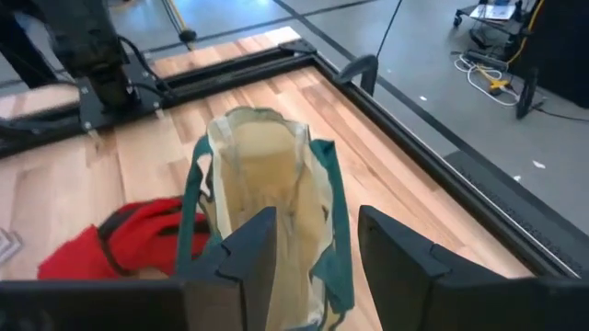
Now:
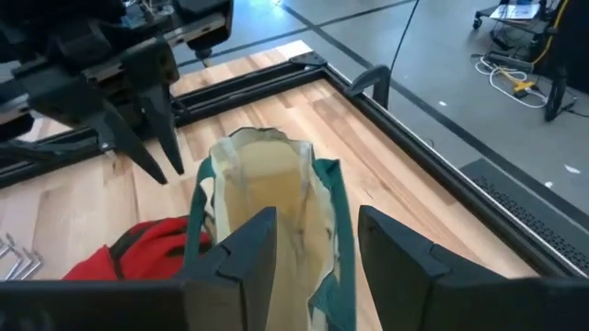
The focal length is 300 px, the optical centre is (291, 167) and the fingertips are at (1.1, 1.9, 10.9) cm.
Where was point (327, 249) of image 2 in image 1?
[323, 227]
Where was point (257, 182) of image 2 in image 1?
[251, 162]
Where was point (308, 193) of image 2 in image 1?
[302, 175]
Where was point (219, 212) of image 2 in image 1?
[216, 190]
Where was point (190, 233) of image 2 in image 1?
[185, 213]
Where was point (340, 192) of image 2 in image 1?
[336, 171]
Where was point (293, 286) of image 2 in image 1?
[285, 267]
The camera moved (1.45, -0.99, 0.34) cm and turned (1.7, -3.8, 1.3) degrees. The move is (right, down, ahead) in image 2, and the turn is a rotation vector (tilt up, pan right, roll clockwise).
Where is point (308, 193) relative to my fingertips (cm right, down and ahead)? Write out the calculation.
Match in image 1: (302, 175)
Lens distortion: small
Corrected for the turn = (302, 175) rotated by (-1.7, 3.8, -1.3) degrees = (322, 183)
Parallax in x = 322 - 308 = 14 px
Pixels from centre = 322 - 291 = 31 px
Depth = (focal length × move right - pixels from centre × move ahead) / parallax = (300 × 1.45 - 31 × 0.34) / 14 = (435 - 10.54) / 14 = 424.46 / 14 = 30.3 cm
Right of the camera = (x - centre x) × depth / focal length = (308 - 291) × 30.3 / 300 = 1.7 cm
Down from the camera = (y - centre y) × depth / focal length = (193 - 167) × 30.3 / 300 = 2.6 cm
From the fingertips = (right, down, depth) - fingertips = (1.7, 2.6, 30.3) - (1.1, 1.9, 10.9) = (0.6, 0.7, 19.4) cm
Would closing now pinch that exact spot? no
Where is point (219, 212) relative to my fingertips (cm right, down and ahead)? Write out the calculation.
Match in image 1: (216, 190)
Lens distortion: small
Corrected for the turn = (216, 190) rotated by (-1.7, 3.8, -1.3) degrees = (237, 200)
Parallax in x = 237 - 219 = 18 px
Pixels from centre = 237 - 291 = -54 px
Depth = (focal length × move right - pixels from centre × move ahead) / parallax = (300 × 1.45 - (-54) × 0.34) / 18 = (435 - (-18.36)) / 18 = 453.36 / 18 = 25.2 cm
Right of the camera = (x - centre x) × depth / focal length = (219 - 291) × 25.2 / 300 = -6.0 cm
Down from the camera = (y - centre y) × depth / focal length = (212 - 167) × 25.2 / 300 = 3.8 cm
From the fingertips = (right, down, depth) - fingertips = (-6.0, 3.8, 25.2) - (1.1, 1.9, 10.9) = (-7.1, 1.9, 14.3) cm
Would closing now pinch that exact spot? no
